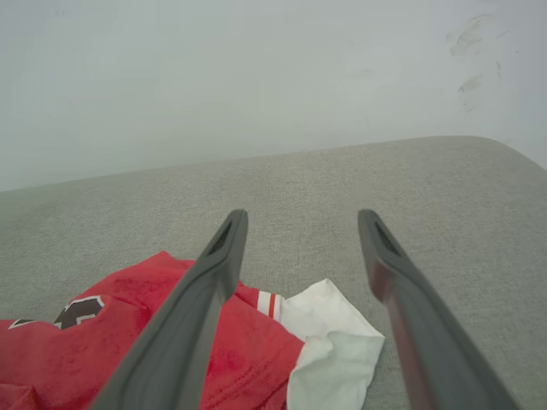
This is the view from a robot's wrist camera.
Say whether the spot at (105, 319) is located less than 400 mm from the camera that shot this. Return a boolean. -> true
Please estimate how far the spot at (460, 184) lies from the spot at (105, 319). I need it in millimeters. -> 359 mm
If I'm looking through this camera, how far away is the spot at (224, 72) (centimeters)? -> 54.3 cm
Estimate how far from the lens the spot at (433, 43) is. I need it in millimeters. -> 476 mm
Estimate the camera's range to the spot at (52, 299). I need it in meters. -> 0.272 m
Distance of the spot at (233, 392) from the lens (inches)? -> 6.1 in
